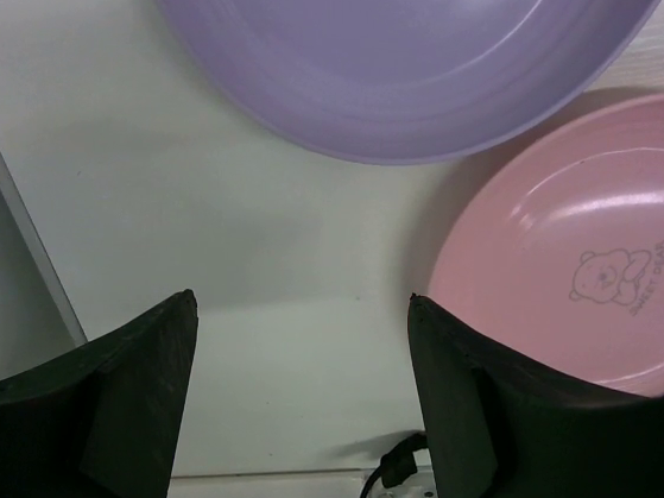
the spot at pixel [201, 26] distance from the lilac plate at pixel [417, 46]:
9.2 cm.
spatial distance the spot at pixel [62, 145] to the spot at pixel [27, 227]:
5.9 cm.
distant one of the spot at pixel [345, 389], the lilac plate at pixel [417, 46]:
The spot at pixel [345, 389].
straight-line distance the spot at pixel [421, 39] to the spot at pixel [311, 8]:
4.8 cm.
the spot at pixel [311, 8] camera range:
19.5 cm.
